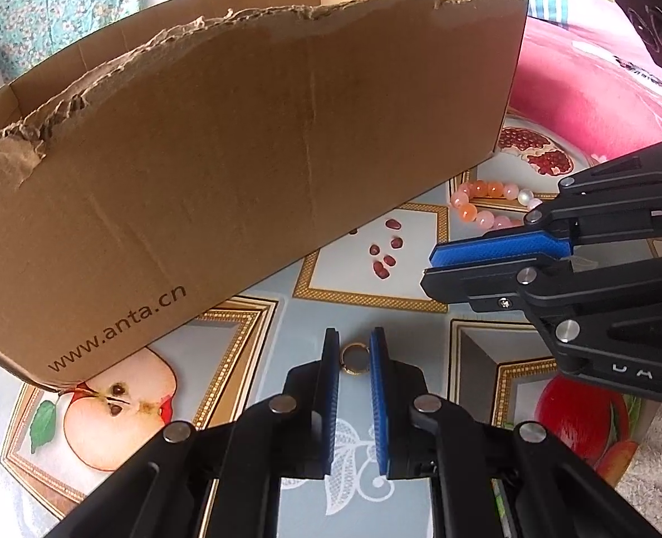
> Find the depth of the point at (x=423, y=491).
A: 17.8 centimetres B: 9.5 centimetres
B
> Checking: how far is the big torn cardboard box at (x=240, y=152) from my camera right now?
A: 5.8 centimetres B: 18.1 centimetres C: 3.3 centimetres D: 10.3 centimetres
D
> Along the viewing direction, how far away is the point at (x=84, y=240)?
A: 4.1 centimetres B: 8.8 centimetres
B
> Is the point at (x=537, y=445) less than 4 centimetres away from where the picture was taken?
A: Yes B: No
B
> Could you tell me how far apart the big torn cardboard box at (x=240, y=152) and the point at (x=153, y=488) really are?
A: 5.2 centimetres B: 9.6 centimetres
B
